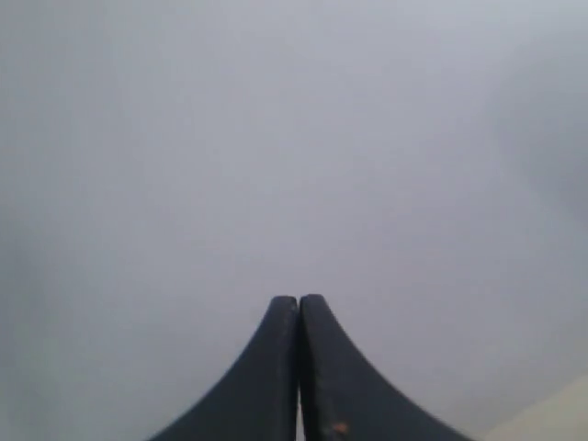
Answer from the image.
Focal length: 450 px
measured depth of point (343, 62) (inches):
24.3
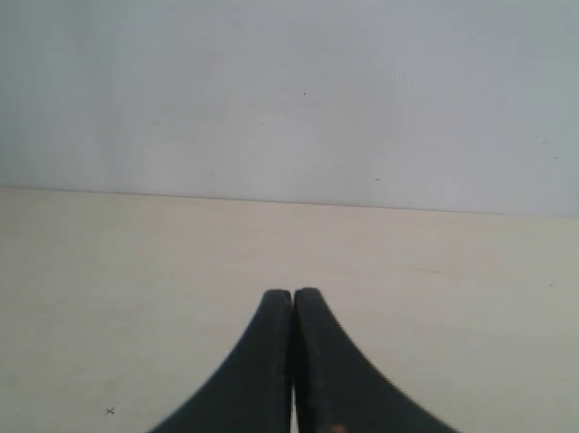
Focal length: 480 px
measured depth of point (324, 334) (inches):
3.7
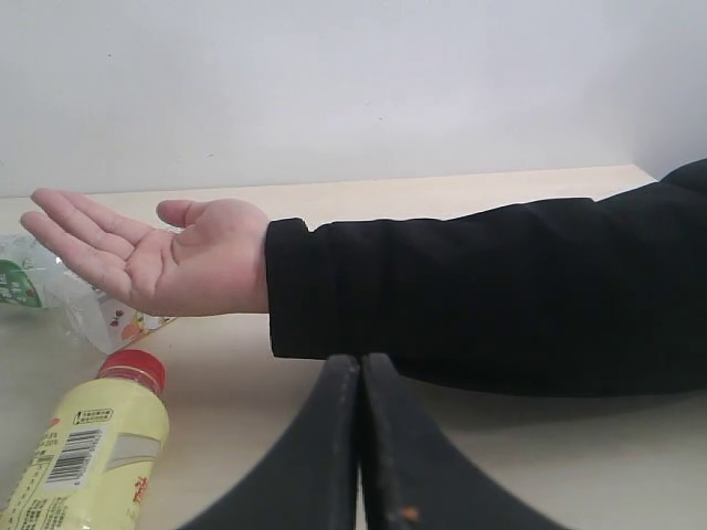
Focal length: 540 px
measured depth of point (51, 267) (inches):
16.9
